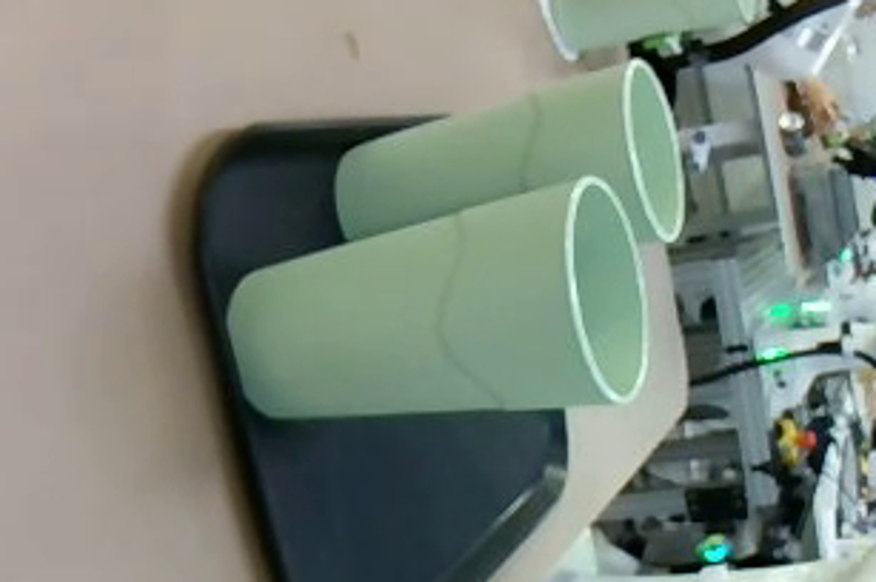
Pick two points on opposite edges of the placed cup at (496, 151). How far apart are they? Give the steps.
True span ≈ 16.5 cm
Endpoints: (349, 151), (677, 151)
Span in the image = 677 − 349 = 328 px
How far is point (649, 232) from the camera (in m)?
0.457
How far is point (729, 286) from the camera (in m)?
2.389
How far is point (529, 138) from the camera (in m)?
0.449
